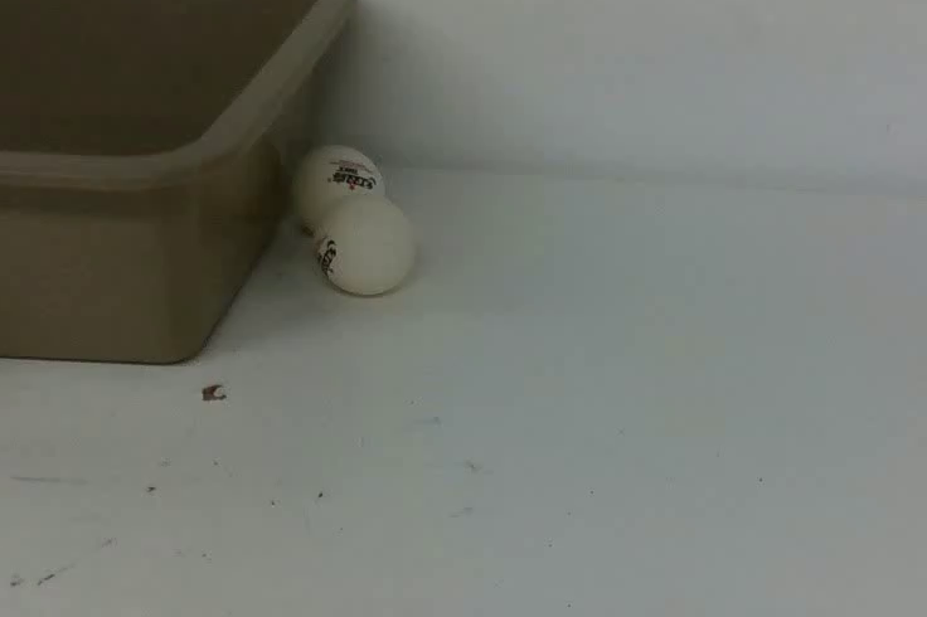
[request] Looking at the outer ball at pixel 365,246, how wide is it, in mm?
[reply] 39 millimeters
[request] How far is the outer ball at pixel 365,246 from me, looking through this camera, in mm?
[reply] 460 millimeters
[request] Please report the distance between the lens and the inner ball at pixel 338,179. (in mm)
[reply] 490 millimeters
